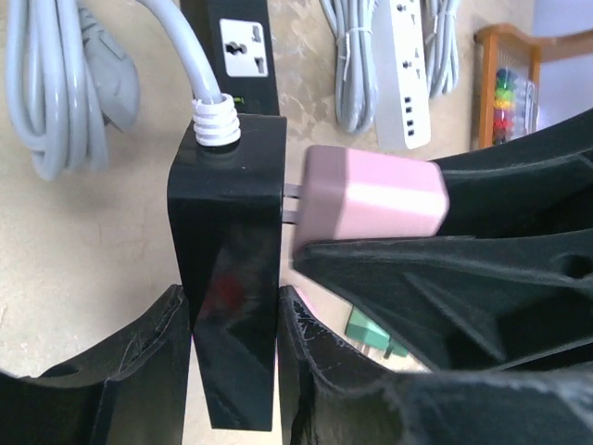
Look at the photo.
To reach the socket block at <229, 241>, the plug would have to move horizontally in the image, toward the left.
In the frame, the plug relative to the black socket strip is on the right.
